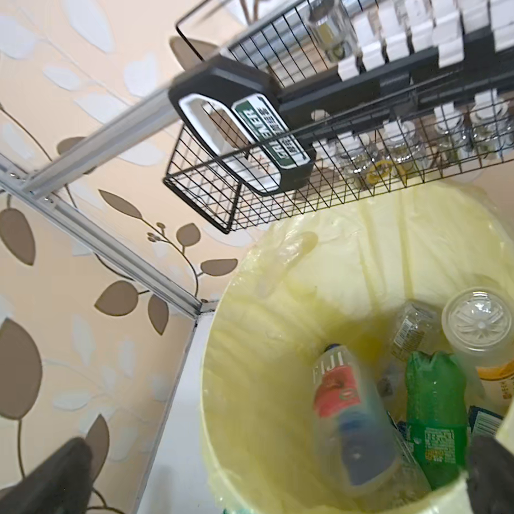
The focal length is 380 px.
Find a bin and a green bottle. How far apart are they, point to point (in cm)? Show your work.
Bin: at (321, 287), depth ≈ 43.6 cm
Green bottle: at (437, 381), depth ≈ 38.8 cm
Offset across the image ≈ 14.2 cm
Depth offset = 43.6 - 38.8 = 4.8 cm
Total distance = sqrt(offset across the image^2 + depth offset^2) = sqrt(14.2^2 + 4.8^2) = 15.0 cm
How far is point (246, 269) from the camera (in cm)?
38.1
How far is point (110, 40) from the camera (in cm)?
42.9
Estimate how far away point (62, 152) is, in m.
0.598
